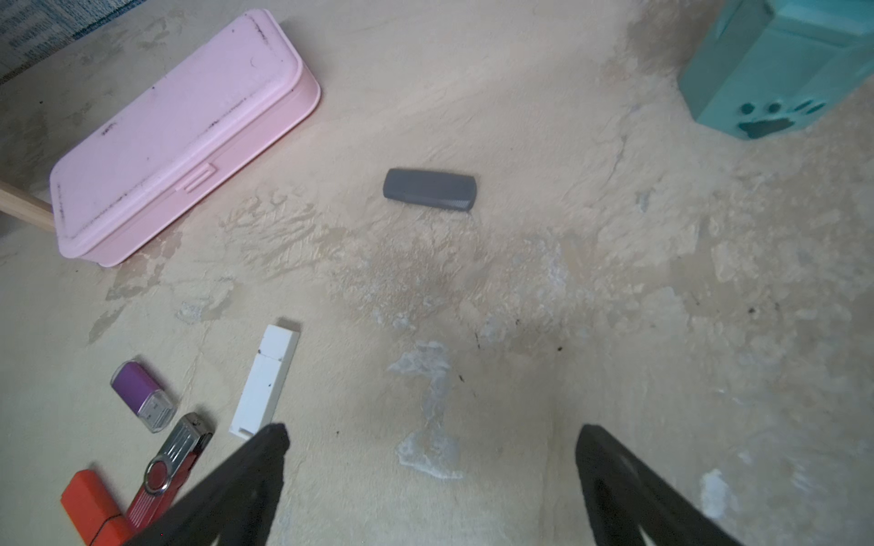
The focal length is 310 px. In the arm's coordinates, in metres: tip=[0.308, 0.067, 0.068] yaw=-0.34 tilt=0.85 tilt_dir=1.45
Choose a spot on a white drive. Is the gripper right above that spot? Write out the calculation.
White drive: at (266, 380)
Where the gripper would land: (461, 427)
Error right in the picture ≈ -0.105 m
Error up in the picture ≈ 0.019 m
Picture right, in the arm's axes = (cos(yaw), sin(yaw)) = (cos(-0.34), sin(-0.34)) = (0.943, -0.333)
Picture up, in the arm's axes = (-sin(yaw), cos(yaw)) = (0.333, 0.943)
Move = error right * picture right + error up * picture up = -0.105 * (0.943, -0.333) + 0.019 * (0.333, 0.943) = (-0.093, 0.053) m
Target = tip + move = (0.308, 0.067) + (-0.093, 0.053) = (0.215, 0.120) m
Distance to move = sqrt((-0.093)^2 + 0.053^2) = 0.107 m
Lined up (within 0.02 m)? 0.107 >= 0.02, so no
